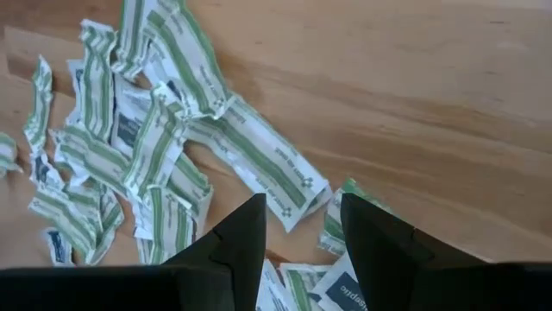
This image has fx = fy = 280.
The straight-line distance between the gripper tips and the narrow white-and-green strip seen at [35, 125] is 299mm.
